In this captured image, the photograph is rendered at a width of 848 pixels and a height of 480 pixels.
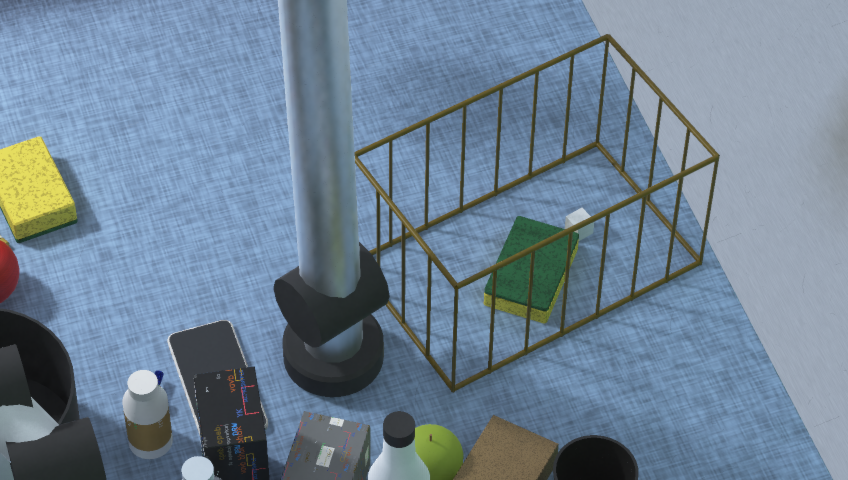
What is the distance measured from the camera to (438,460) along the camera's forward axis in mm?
2485

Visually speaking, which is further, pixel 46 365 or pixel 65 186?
pixel 65 186

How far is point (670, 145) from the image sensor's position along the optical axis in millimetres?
3738

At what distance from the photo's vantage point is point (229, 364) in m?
2.61

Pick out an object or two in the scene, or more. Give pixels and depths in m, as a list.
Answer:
- sponge (519,270): 2.669 m
- bottle (147,416): 2.490 m

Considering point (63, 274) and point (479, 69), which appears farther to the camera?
point (479, 69)

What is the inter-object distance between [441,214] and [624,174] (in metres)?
0.21

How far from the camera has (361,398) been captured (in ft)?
8.53

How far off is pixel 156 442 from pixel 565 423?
0.42 metres

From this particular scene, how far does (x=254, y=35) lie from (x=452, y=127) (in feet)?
0.89

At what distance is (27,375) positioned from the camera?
8.529 ft

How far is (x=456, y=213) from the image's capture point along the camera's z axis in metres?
2.75

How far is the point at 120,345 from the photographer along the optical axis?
263.7cm

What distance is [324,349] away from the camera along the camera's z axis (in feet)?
8.42

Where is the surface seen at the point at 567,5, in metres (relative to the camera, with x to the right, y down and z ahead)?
(0.171, -0.280, 2.951)

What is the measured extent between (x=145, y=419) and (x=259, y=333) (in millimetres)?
205

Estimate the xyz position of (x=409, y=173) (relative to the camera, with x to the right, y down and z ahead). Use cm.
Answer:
(-1.6, -7.5, 278.8)
